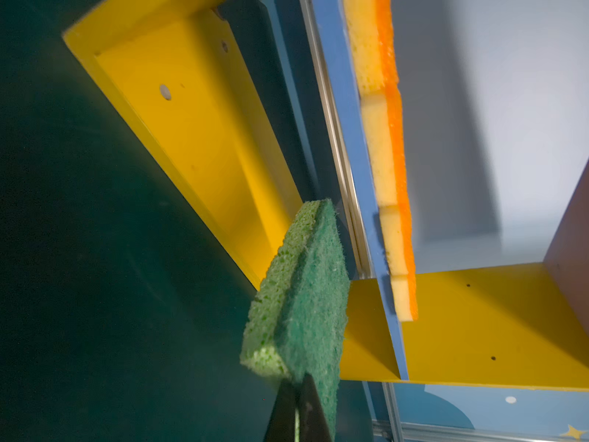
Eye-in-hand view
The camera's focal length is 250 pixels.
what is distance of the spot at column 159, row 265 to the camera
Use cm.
approximately 16.9 cm
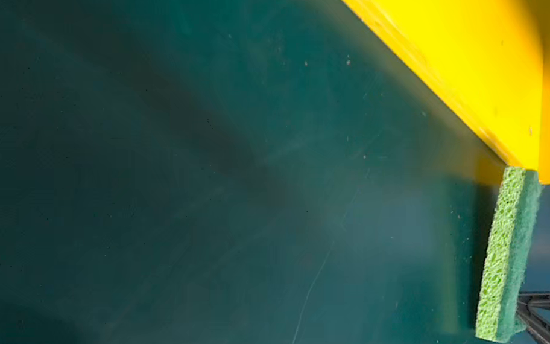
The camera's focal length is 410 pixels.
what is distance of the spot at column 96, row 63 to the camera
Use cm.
approximately 12.2 cm
